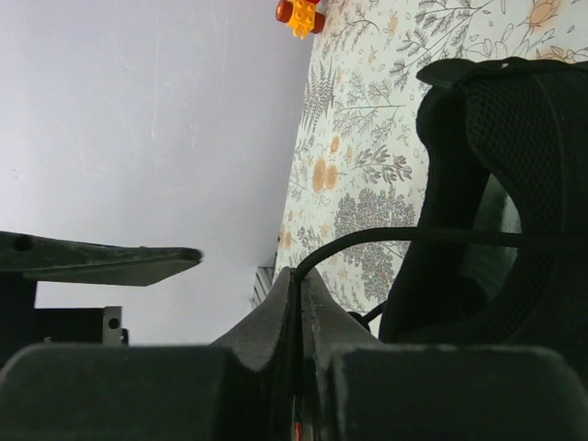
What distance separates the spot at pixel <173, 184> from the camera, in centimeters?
about 68.6 cm

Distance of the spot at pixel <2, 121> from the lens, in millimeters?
about 586 mm

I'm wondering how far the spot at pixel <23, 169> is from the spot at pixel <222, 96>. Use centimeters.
about 32.8 cm

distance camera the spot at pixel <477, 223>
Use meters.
about 0.177 m

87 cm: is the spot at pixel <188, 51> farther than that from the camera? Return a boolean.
false

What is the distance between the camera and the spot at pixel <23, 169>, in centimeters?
about 61.6 cm

